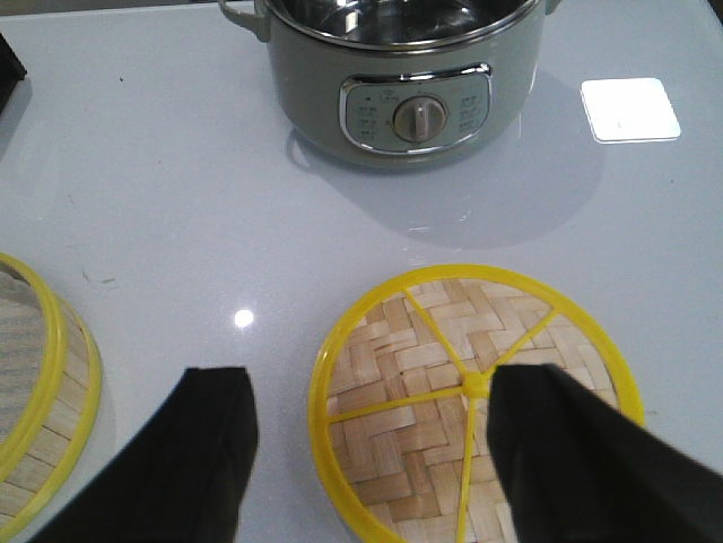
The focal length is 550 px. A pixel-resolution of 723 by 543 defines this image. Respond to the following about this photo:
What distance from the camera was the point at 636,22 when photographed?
0.623m

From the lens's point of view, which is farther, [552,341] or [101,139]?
[101,139]

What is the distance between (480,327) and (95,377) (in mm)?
283

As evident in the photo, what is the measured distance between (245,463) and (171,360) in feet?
1.159

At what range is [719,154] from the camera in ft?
1.672

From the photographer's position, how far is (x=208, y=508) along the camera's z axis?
0.078 meters

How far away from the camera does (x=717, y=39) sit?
599 mm

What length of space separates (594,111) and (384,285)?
0.293 metres

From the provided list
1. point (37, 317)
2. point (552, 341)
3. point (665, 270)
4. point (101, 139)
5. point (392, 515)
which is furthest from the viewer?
point (101, 139)

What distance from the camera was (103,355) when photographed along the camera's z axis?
0.433 m

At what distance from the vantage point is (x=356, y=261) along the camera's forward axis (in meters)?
0.469

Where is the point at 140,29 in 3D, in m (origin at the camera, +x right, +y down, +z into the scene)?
(-0.259, -0.272, 0.669)

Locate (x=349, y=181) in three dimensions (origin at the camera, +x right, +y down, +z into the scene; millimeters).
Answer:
(-8, -72, 518)

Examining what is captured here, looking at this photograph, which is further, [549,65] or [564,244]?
[549,65]

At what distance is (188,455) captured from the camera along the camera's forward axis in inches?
3.13

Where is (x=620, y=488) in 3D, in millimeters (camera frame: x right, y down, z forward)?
(34, 30, 72)

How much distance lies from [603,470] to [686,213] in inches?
18.62

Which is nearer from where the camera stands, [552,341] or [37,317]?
[552,341]

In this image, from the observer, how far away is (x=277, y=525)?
360mm

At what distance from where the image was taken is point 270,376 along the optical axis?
1.369ft

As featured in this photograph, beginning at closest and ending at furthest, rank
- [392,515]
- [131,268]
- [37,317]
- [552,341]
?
[392,515]
[552,341]
[37,317]
[131,268]

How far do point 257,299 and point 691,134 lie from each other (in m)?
0.428

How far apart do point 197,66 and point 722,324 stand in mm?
561
